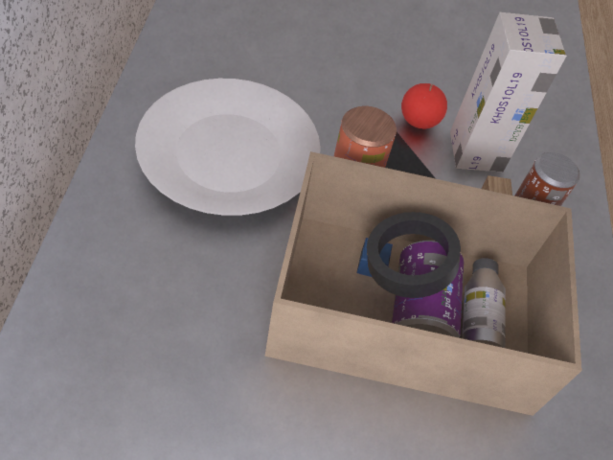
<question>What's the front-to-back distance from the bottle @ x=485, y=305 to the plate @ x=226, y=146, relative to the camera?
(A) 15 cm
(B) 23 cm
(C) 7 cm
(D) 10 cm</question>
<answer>(A) 15 cm</answer>
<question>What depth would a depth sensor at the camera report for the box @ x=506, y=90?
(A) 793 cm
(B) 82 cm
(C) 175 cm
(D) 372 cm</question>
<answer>(B) 82 cm</answer>
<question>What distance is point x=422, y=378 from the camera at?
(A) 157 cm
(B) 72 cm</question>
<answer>(B) 72 cm</answer>
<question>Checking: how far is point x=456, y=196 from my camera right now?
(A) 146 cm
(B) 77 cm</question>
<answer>(B) 77 cm</answer>
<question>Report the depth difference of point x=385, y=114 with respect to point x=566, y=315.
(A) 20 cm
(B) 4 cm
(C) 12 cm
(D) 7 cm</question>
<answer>(C) 12 cm</answer>
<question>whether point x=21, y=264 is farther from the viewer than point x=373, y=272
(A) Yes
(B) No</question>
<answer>(A) Yes</answer>
